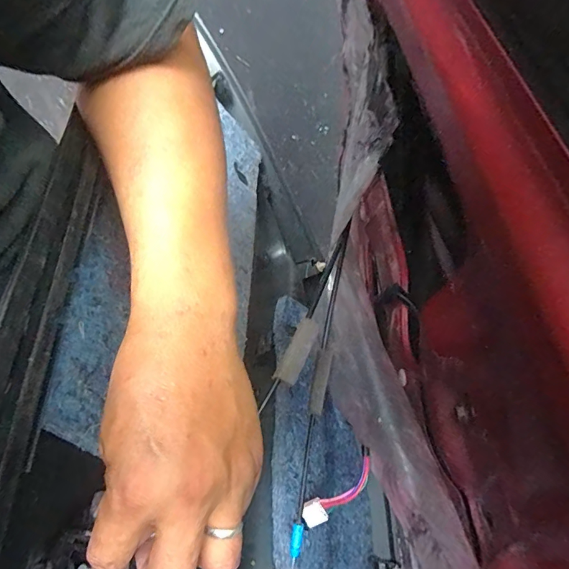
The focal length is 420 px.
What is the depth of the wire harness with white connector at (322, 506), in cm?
42.9
